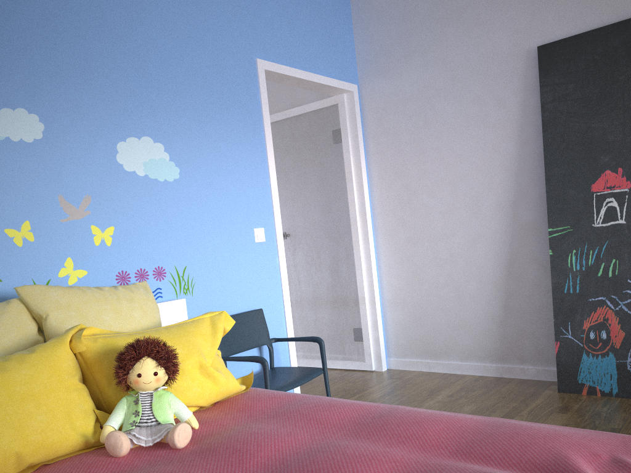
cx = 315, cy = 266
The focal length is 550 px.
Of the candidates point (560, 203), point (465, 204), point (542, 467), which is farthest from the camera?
point (465, 204)

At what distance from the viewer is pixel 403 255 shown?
156 inches

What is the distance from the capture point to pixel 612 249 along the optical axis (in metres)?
2.96

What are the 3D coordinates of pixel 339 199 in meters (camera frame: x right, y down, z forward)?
(0.18, -0.50, 4.12)

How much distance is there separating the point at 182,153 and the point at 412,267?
1877 millimetres

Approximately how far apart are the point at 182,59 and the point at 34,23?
745mm

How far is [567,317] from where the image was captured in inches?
122

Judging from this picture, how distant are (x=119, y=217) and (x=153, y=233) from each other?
188mm

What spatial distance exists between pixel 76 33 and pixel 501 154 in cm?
247

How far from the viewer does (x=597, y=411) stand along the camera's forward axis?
9.12 ft

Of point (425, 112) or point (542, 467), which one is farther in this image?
point (425, 112)

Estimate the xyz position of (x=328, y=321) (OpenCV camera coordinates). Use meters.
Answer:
(0.10, 0.44, 4.29)

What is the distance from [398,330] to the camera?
4.05 metres

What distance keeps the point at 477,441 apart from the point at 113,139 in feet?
6.60

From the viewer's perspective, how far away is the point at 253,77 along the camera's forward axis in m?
3.21

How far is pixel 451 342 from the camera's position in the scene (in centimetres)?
378

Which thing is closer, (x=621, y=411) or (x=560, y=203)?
(x=621, y=411)

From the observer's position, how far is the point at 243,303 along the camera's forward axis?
3042 millimetres

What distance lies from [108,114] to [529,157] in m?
2.40

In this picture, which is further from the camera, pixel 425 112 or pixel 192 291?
pixel 425 112

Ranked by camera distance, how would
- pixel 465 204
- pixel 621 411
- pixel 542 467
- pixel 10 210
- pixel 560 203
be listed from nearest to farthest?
1. pixel 542 467
2. pixel 10 210
3. pixel 621 411
4. pixel 560 203
5. pixel 465 204

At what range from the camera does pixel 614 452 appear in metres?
1.27

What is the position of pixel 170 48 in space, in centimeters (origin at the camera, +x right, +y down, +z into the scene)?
(-73, -110, 276)
